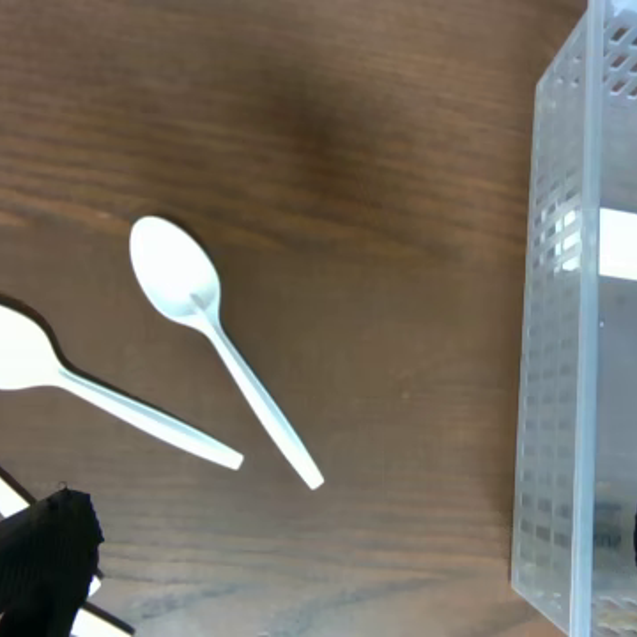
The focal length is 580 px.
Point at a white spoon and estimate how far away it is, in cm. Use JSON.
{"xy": [172, 266], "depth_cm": 31.0}
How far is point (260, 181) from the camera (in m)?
0.335
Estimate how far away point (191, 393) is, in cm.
30.6
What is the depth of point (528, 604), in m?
0.320
